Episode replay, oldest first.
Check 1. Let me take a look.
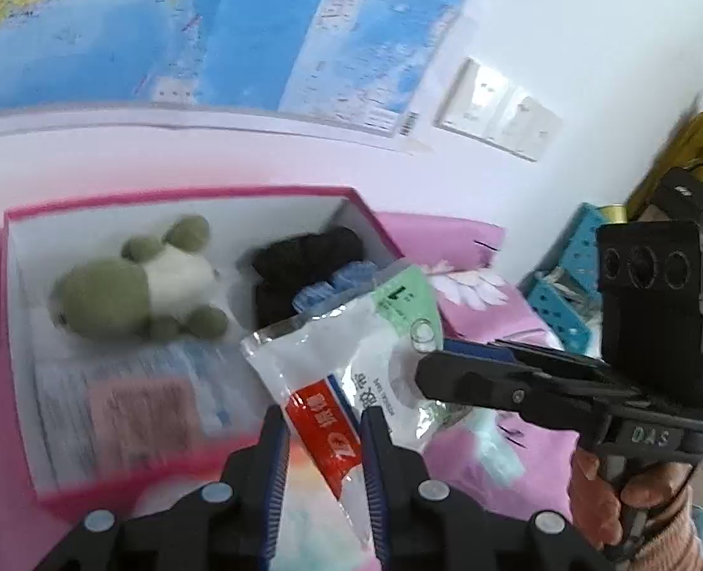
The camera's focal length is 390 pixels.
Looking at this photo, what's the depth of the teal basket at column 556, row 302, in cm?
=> 84
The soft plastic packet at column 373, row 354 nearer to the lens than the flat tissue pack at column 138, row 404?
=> Yes
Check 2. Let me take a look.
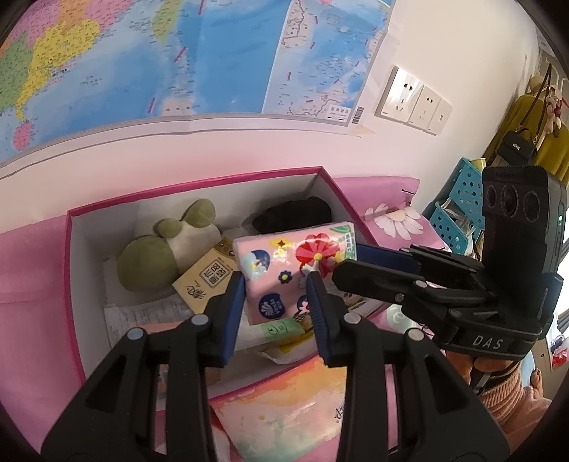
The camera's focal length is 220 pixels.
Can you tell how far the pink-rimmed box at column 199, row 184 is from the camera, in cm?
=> 19
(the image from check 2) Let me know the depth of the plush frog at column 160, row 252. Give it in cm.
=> 18
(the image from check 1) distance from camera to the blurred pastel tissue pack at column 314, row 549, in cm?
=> 16
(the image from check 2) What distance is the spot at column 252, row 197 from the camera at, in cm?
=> 24
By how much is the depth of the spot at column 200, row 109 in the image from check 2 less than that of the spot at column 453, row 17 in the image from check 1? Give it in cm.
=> 11
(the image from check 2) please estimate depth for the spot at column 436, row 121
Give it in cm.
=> 33
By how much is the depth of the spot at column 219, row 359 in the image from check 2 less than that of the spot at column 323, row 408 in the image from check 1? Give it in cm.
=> 6
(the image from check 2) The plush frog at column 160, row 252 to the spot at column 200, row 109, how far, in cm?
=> 14
